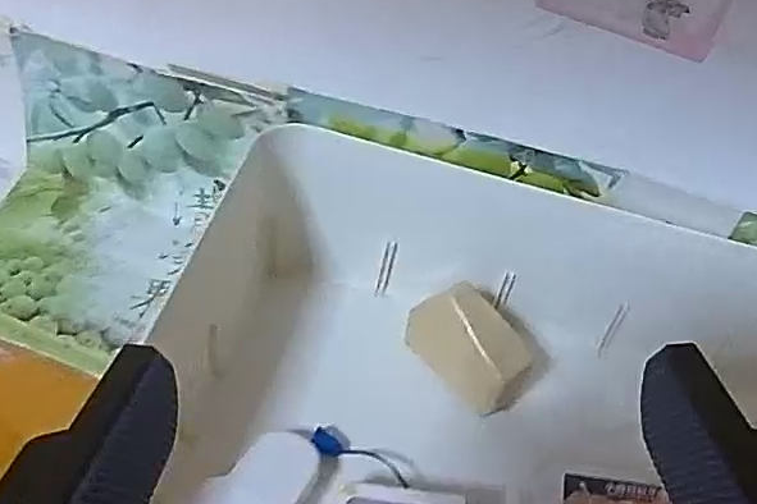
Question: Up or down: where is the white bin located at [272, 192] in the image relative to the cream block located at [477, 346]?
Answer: up

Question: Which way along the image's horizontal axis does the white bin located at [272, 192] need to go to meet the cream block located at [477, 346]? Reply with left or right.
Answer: right

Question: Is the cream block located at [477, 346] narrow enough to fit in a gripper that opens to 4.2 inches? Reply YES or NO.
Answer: YES.

